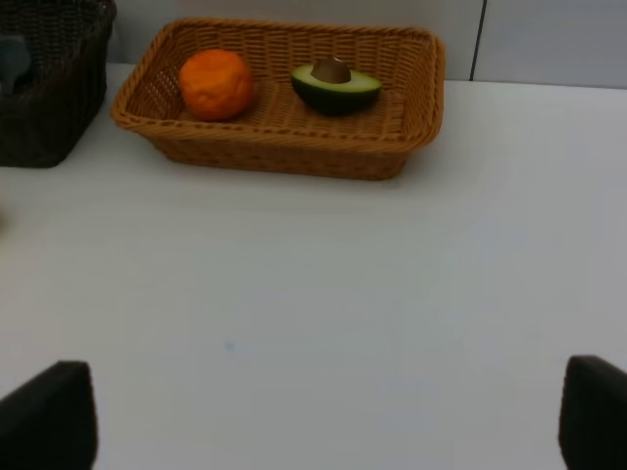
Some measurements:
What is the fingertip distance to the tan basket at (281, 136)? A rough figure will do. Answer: 0.40 m
